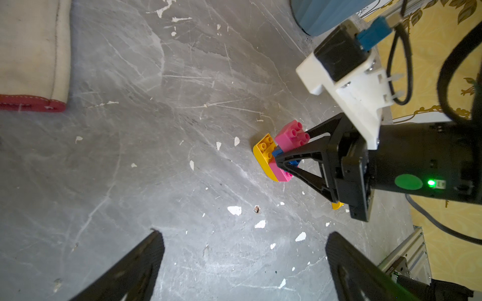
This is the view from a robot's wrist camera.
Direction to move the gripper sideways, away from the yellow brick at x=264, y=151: left.
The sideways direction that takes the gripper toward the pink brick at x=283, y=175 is right.
